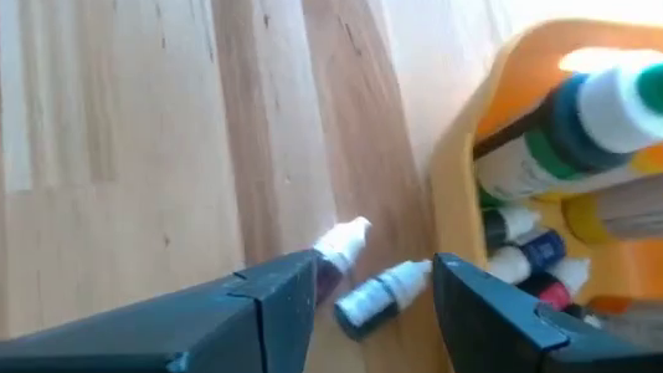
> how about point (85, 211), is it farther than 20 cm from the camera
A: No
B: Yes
A
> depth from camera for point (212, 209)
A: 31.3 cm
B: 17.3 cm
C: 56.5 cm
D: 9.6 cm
B
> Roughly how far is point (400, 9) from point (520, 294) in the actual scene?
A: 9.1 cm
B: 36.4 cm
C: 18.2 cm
C
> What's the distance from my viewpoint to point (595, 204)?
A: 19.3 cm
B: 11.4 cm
A
